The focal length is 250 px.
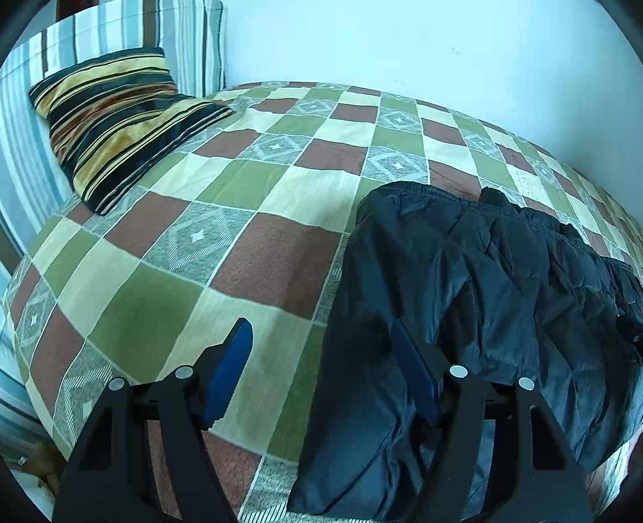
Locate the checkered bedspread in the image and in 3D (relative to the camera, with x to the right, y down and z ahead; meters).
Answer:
(241,190), at (-0.104, -0.092, 0.309)

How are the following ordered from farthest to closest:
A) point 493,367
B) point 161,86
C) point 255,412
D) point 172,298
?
point 161,86 > point 172,298 > point 255,412 > point 493,367

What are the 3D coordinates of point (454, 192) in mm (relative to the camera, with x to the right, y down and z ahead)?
(201, -104, 333)

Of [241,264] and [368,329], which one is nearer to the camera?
[368,329]

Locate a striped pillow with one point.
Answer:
(114,118)

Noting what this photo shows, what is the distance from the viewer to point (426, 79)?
22.69 inches

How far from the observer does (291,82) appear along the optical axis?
2.209 ft

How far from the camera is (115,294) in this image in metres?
0.198

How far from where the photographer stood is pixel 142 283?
0.694ft

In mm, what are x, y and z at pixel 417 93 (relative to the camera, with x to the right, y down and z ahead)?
(299, -525, 622)

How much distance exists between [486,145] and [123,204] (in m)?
0.735

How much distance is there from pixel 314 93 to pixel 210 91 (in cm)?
45.2

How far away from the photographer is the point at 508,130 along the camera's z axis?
0.571 metres

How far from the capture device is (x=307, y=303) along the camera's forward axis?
0.691 feet

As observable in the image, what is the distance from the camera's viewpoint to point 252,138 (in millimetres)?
413

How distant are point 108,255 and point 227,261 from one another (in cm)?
17.3

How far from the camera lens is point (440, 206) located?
0.203m

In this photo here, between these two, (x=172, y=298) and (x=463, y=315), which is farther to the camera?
(x=172, y=298)

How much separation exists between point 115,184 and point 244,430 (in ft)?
1.355
